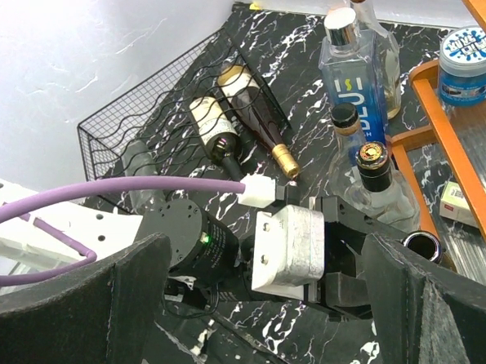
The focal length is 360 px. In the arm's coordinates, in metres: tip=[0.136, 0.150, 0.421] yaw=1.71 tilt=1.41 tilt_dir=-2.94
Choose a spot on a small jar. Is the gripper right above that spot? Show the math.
Small jar: pixel (469, 56)
Where the gripper would land: (329, 301)
Gap right in the picture: about 0.161 m
Gap up in the picture: about 0.272 m
Picture right, in the arm's axes = (cos(yaw), sin(yaw)) = (cos(1.71), sin(1.71)) = (-0.139, 0.990)
Picture up, in the arm's axes = (-sin(yaw), cos(yaw)) = (-0.990, -0.139)
Move = gap right * picture right + gap up * picture up = 0.161 * (-0.139, 0.990) + 0.272 * (-0.990, -0.139) = (-0.292, 0.122) m
Target = tip + move = (0.136, 0.150) + (-0.292, 0.122) = (-0.156, 0.272) m
Length of the move = sqrt((-0.292)^2 + 0.122^2) = 0.316 m
Lined up (within 0.02 m)? 0.316 >= 0.02, so no
